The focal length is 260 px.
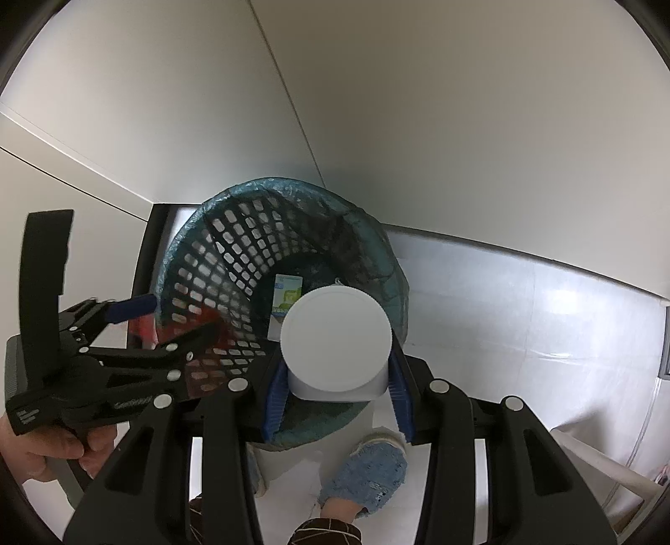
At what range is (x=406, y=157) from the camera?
206mm

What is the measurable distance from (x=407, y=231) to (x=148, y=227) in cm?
57.3

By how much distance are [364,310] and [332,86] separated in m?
0.145

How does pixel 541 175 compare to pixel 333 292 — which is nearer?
pixel 333 292

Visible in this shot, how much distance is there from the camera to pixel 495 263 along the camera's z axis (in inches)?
17.61

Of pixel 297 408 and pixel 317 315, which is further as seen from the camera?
pixel 297 408

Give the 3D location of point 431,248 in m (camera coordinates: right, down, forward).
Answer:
(0.170, -0.047, 0.467)

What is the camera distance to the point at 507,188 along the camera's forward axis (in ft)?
0.666

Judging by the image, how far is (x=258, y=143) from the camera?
22.0 cm

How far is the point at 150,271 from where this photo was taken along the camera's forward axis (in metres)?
0.530

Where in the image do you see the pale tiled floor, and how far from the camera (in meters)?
[503,314], 0.433 meters

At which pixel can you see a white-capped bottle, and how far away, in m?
[335,331], 0.092 m

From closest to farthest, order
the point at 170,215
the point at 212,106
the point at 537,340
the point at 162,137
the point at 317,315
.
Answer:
1. the point at 317,315
2. the point at 212,106
3. the point at 162,137
4. the point at 537,340
5. the point at 170,215

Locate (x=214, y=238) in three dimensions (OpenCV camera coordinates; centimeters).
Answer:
(-16.2, -4.4, 30.0)

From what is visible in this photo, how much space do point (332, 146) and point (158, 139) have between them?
0.665ft

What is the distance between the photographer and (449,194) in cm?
25.0

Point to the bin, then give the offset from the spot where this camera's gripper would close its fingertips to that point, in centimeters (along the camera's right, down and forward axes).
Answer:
[217,268], offset (-17.7, -4.3, 20.6)

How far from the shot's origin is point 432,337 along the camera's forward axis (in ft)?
1.462

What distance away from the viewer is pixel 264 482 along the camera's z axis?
44.1 cm

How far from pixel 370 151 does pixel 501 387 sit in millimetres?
497
